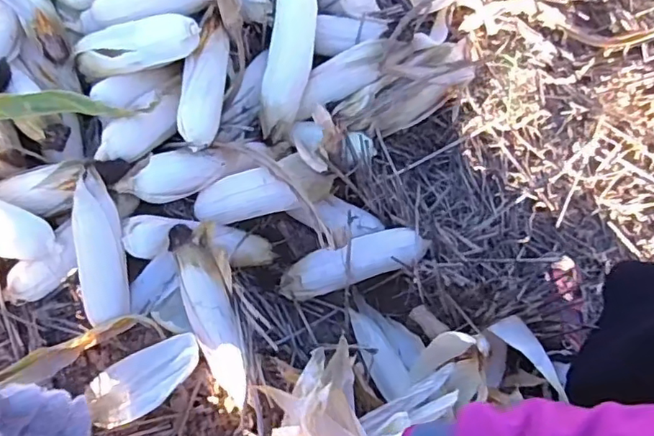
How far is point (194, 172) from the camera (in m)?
0.763
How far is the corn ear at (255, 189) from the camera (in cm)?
77.4
